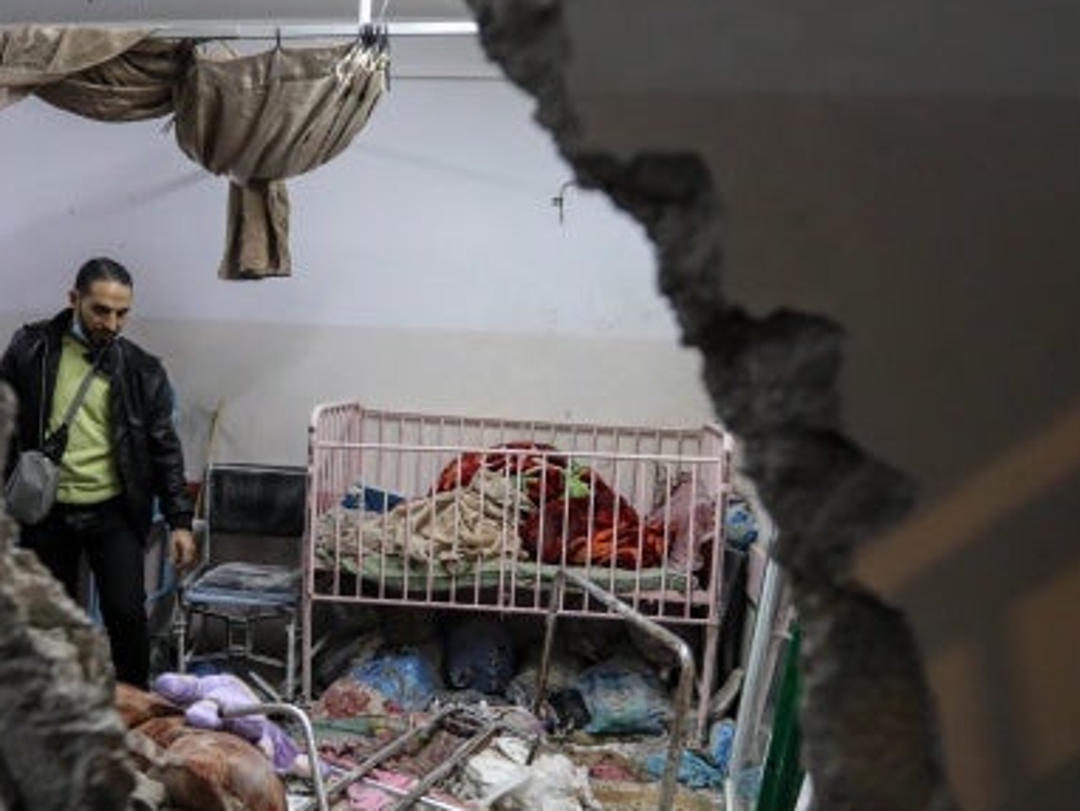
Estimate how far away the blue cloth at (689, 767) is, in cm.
410.9
